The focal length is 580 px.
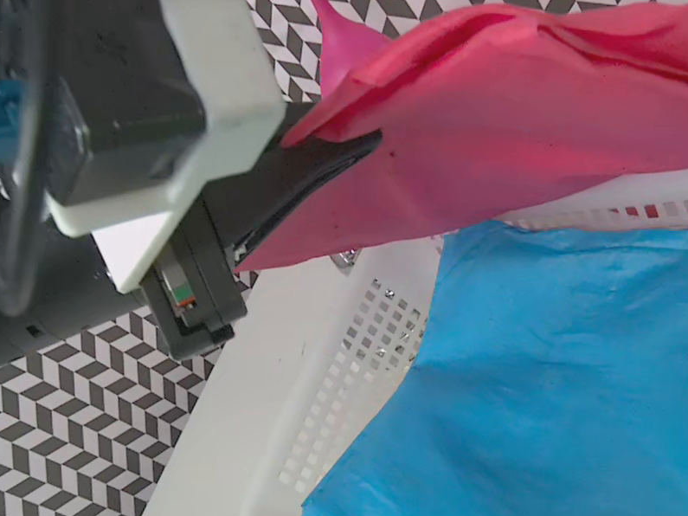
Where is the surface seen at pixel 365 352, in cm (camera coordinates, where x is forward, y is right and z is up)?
(45.3, 1.8, -7.2)

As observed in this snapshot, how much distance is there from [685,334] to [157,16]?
0.259 m

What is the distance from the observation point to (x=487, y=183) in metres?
0.276

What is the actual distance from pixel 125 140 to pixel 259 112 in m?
0.031

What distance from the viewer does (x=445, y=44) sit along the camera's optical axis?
205 mm

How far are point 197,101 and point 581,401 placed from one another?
0.798 feet

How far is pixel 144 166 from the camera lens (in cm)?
12.7

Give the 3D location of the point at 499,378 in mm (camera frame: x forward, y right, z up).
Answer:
(329, 90, -66)

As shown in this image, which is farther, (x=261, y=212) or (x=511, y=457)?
(x=511, y=457)

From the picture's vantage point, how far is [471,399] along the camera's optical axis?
33.0 centimetres

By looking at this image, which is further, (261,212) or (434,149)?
(434,149)

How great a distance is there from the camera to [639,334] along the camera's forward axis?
28.8 centimetres

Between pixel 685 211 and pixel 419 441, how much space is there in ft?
0.581

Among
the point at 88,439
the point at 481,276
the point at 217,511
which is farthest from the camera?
the point at 88,439

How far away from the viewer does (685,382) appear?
0.855ft

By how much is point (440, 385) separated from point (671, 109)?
7.20 inches

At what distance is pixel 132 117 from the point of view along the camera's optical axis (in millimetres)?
118

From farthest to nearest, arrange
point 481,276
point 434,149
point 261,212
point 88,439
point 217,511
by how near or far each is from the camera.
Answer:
point 88,439 > point 217,511 > point 481,276 > point 434,149 > point 261,212

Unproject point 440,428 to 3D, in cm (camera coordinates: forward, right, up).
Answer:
(32.6, 5.6, -9.3)

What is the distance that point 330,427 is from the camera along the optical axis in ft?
1.418

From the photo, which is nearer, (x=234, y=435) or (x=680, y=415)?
(x=680, y=415)

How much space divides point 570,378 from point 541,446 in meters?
0.038

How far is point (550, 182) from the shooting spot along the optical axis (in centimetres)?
28.3
